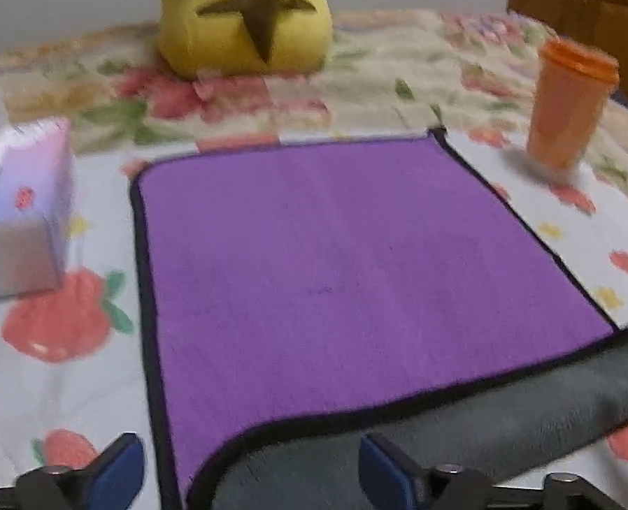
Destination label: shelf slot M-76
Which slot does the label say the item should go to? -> Slot M-76
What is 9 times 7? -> Nine times seven is 63.
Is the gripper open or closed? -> It is open
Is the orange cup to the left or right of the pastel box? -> Right
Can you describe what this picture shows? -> A robot gripper is over a table with a fruit-patterned cover, where a purple cloth with black edging and a grey section lies near an orange cup, a pastel box and a yellow object with a dark star shape.
For the purple towel seen at (340, 287) and the orange lidded cup seen at (571, 109), whose distance to the camera is larger? -> Looking at the purple towel seen at (340, 287) and the orange lidded cup seen at (571, 109), the one further back is the orange lidded cup.
